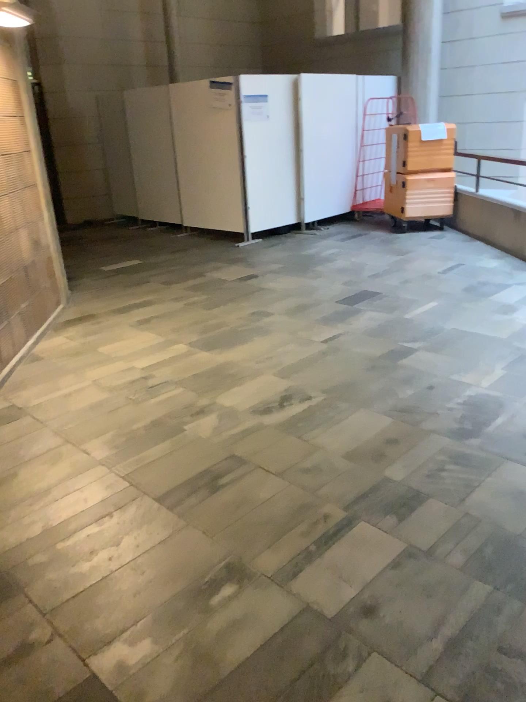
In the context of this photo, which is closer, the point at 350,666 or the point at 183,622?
the point at 350,666

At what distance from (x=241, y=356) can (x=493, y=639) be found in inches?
95.2

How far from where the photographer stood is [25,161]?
4109mm

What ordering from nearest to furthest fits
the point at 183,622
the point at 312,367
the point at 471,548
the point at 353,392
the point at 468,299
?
the point at 183,622
the point at 471,548
the point at 353,392
the point at 312,367
the point at 468,299

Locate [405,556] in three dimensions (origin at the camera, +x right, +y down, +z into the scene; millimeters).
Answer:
(501, 743, 2031)

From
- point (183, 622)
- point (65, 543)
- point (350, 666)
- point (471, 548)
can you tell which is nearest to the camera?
point (350, 666)

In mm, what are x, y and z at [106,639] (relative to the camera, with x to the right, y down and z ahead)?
(-473, 901, 1777)

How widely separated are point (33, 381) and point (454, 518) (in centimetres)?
264

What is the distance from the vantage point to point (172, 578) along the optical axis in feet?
6.55

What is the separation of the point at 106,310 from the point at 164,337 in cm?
91

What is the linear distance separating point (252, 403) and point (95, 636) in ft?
5.27

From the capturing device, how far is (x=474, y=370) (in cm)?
345

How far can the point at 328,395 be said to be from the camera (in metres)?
3.25

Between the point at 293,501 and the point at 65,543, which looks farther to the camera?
the point at 293,501

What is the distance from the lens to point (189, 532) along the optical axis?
7.29ft

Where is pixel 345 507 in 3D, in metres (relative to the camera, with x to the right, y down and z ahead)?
(0.33, 0.65, 2.31)

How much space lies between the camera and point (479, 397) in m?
3.12

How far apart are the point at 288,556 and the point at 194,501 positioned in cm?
51

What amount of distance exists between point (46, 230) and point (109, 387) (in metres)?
1.96

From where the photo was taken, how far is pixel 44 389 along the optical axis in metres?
3.53

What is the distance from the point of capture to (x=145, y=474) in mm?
2615

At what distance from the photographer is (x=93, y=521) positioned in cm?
231

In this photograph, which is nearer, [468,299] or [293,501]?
[293,501]
